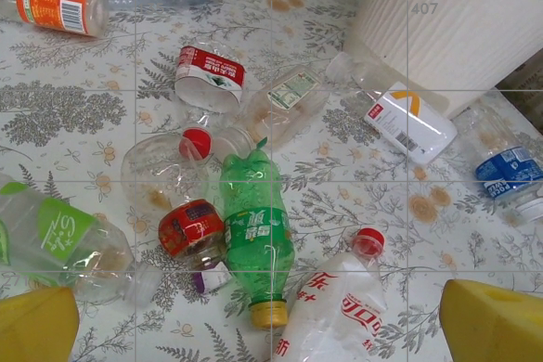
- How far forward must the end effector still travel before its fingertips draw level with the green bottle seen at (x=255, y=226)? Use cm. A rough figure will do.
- 19 cm
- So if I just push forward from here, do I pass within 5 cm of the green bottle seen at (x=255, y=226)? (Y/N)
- N
